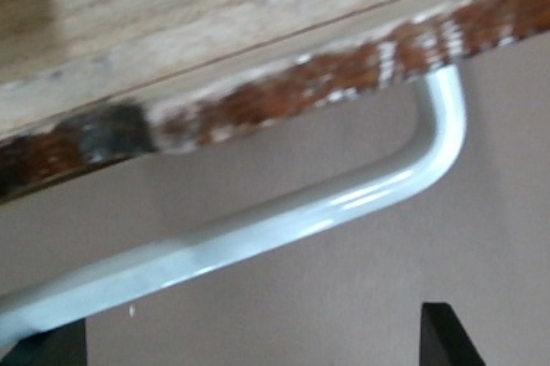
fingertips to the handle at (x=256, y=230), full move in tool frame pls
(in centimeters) Move the gripper 0cm to the right, 4cm up and 3cm back.
